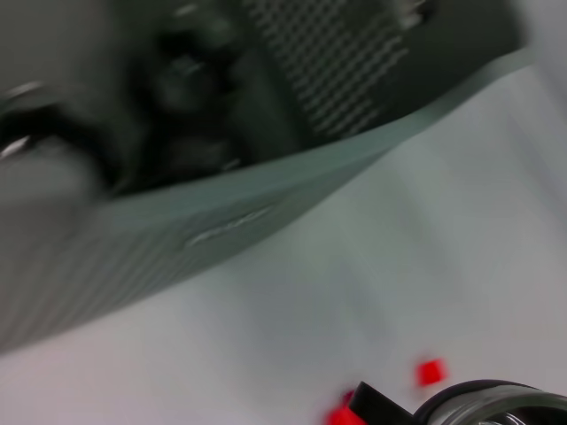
camera-to-pixel (304, 41) distance	41 centimeters
farther target (pixel (124, 301), pixel (248, 340))	pixel (248, 340)
true distance pixel (124, 301) to pixel (248, 340)	10 centimeters
pixel (128, 34) vs pixel (427, 16) closest	pixel (427, 16)
distance between pixel (500, 183) and pixel (427, 16)	36 centimeters
pixel (464, 359) camera depth	47 centimeters
